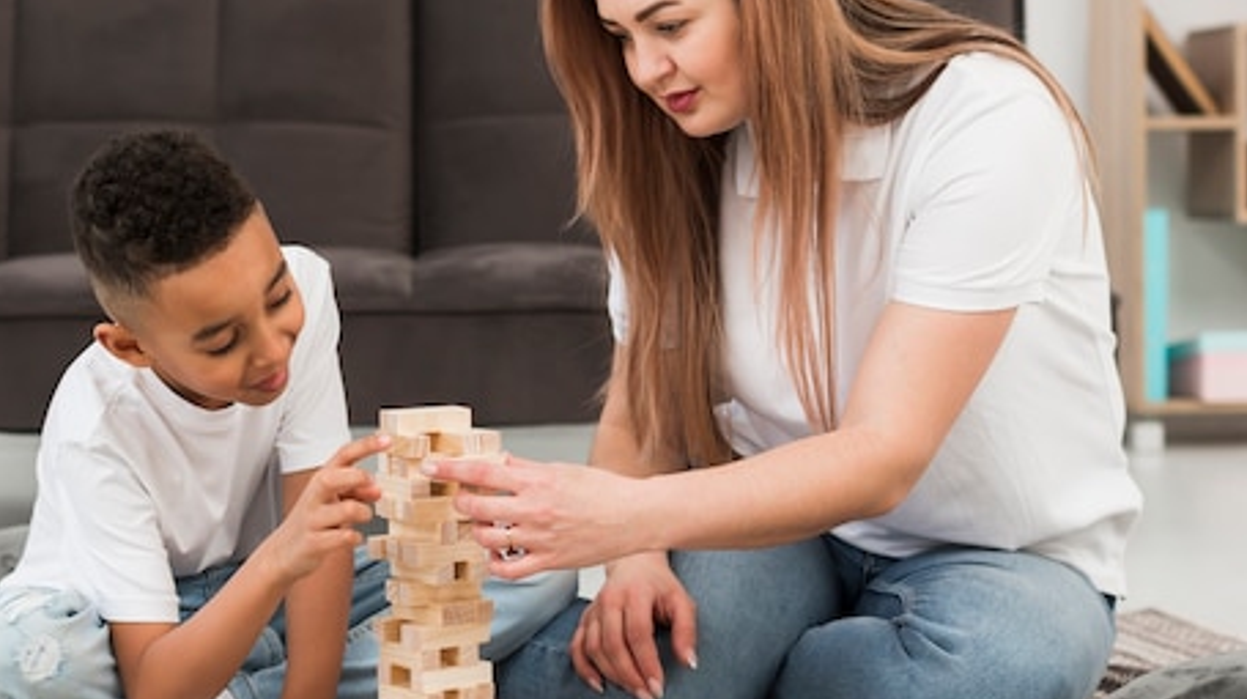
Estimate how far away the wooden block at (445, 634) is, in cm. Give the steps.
Endpoints: (397, 635), (489, 637)
Physical size ≈ 7.0 cm
Size in the image = √((489 − 397)² + (637 − 635)²) = 92 px
Focal length ≈ 2100 px
Distance from the camera = focal length × physical size / size in the image = 2100 × 7.0 / 92 = 159.8 cm
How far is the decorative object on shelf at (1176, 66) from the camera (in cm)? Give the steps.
Endpoints: (1143, 10), (1218, 112)
Physical size ≈ 26.8 cm
Size in the image = √((1218 − 1143)² + (112 − 10)²) = 127 px
Distance from the camera = focal length × physical size / size in the image = 2100 × 26.8 / 127 = 443.1 cm
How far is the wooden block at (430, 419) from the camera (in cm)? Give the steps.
Endpoints: (378, 423), (471, 419)
Physical size ≈ 7.0 cm
Size in the image = √((471 − 378)² + (423 − 419)²) = 93 px
Distance from the camera = focal length × physical size / size in the image = 2100 × 7.0 / 93 = 158.1 cm
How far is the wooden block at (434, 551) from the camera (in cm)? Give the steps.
Endpoints: (385, 553), (486, 556)
Physical size ≈ 7.6 cm
Size in the image = √((486 − 385)² + (556 − 553)²) = 101 px
Distance from the camera = focal length × physical size / size in the image = 2100 × 7.6 / 101 = 158.0 cm
